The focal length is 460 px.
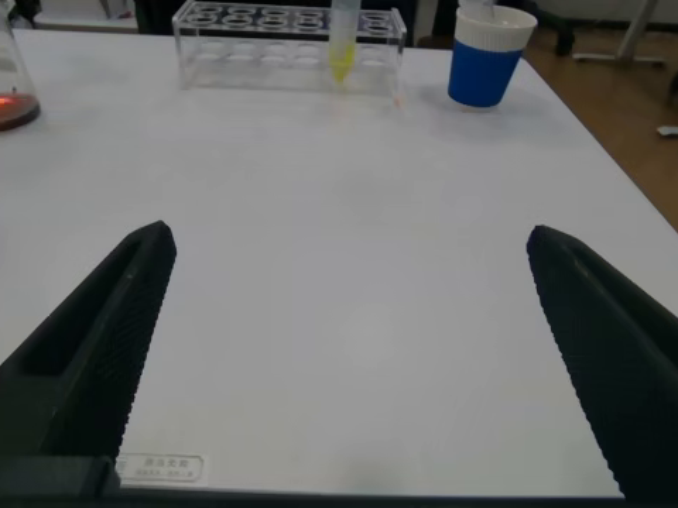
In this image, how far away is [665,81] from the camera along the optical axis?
2.621 metres

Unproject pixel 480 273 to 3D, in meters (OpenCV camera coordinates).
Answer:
(0.097, 0.013, 0.320)

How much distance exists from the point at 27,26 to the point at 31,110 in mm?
1954

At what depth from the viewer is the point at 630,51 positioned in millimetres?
2756

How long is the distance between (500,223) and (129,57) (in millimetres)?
486

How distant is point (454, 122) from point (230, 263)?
0.974 ft

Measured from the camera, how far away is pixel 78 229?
323 mm

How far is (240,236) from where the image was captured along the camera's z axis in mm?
330

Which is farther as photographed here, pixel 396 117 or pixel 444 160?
pixel 396 117

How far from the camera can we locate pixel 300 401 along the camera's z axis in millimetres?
238

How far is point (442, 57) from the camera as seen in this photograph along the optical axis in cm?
62.2

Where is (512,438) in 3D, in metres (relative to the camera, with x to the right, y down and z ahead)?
(0.087, 0.093, 0.233)

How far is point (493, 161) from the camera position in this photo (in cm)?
43.0

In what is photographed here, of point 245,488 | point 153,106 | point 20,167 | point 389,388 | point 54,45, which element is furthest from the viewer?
point 54,45

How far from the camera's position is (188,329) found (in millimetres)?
267

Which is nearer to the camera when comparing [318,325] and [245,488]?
[245,488]

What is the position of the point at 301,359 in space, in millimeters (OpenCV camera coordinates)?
(-21, 59, 258)

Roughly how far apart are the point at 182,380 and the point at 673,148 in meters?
2.423

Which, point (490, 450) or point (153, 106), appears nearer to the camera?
point (490, 450)

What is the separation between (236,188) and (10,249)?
0.547 ft

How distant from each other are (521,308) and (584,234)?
105mm

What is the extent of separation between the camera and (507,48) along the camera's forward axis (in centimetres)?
45.6

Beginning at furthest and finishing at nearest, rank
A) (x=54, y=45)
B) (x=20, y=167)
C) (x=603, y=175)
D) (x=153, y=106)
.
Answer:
(x=54, y=45) → (x=153, y=106) → (x=603, y=175) → (x=20, y=167)
